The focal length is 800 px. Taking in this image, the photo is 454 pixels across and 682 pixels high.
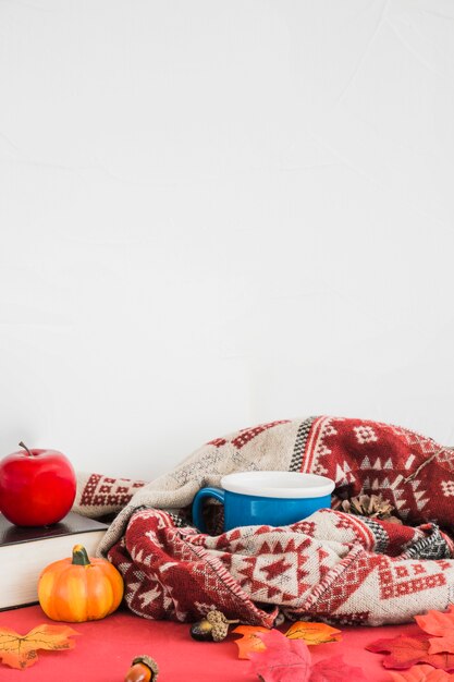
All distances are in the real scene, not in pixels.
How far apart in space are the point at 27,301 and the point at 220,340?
34 cm

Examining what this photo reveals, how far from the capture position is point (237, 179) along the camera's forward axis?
4.40ft

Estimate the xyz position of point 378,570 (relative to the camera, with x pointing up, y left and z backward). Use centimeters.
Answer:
(-23, -15, -80)

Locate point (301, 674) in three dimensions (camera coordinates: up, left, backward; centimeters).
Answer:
(-27, -6, -65)

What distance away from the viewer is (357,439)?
1.02 metres

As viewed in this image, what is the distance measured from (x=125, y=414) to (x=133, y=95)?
1.61 feet

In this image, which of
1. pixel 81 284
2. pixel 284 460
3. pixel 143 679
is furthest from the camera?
pixel 81 284

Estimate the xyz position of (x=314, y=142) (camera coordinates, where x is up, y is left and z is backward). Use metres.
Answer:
(0.34, -0.15, -1.39)

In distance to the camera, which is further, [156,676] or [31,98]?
[31,98]

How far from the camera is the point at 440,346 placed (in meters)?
1.47

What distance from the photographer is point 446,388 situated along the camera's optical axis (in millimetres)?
1469

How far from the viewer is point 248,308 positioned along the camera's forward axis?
136 cm

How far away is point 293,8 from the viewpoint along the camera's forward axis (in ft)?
4.50

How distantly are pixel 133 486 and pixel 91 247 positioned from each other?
0.37 m

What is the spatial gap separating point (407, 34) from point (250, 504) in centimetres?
97

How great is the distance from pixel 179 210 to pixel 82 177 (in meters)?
0.17

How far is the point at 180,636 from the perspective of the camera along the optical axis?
0.78 meters

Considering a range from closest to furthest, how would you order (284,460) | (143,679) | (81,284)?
(143,679) < (284,460) < (81,284)

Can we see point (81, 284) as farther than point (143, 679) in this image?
Yes

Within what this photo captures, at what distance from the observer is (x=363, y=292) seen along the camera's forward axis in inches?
56.3

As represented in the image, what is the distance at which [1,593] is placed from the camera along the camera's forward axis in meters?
0.85

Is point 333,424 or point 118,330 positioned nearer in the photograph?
point 333,424
